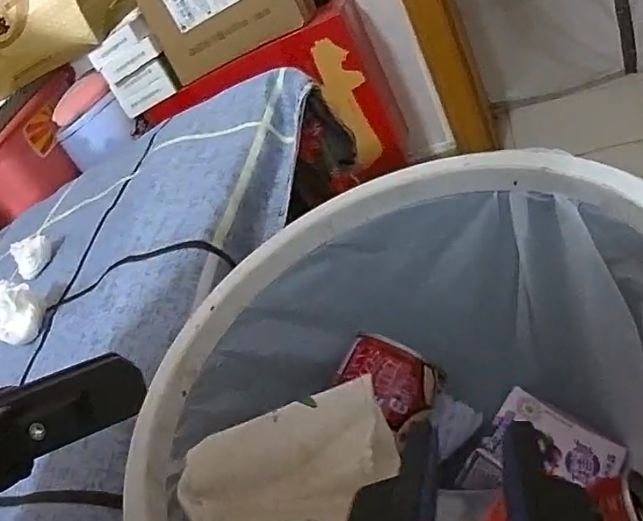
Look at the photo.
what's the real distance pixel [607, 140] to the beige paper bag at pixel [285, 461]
about 43.2 in
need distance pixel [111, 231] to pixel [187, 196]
about 3.1 in
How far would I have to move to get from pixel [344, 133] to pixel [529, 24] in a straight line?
about 31.2 in
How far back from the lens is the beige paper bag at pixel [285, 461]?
about 7.6 in
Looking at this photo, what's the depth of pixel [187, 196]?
about 15.0 in
